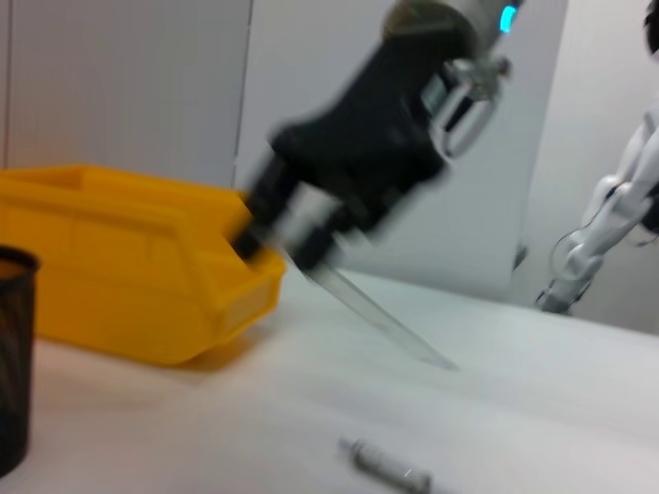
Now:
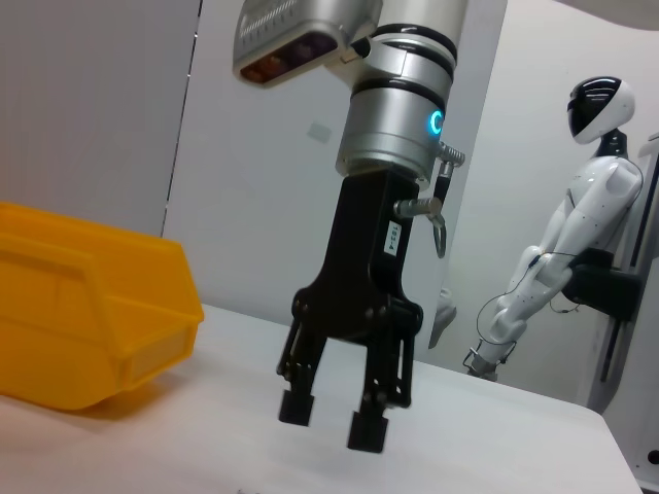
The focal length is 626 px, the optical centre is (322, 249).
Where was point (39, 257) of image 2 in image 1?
[128, 218]
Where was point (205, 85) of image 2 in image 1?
[265, 32]
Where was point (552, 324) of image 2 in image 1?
[630, 258]
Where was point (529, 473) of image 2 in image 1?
[632, 412]
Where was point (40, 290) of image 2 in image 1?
[132, 250]
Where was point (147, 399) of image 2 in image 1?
[239, 351]
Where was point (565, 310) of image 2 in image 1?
[644, 242]
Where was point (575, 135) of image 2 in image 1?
[652, 53]
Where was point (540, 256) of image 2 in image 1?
[616, 187]
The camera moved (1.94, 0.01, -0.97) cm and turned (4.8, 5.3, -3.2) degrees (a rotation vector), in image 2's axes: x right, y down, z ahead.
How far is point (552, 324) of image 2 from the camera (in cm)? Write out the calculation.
Same point in image 1: (630, 258)
Lens distortion: small
Corrected for the turn = (630, 258) rotated by (-4.8, -5.3, 3.2) degrees = (560, 324)
Disparity in x = 560 - 552 = 8 px, too small to triangulate
Estimated depth ≈ 232.2 cm
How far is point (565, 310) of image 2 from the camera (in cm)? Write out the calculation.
Same point in image 1: (644, 242)
Lens distortion: small
Corrected for the turn = (644, 242) rotated by (-4.8, -5.3, 3.2) degrees = (573, 309)
Disparity in x = 573 - 565 = 8 px, too small to triangulate
Estimated depth ≈ 230.1 cm
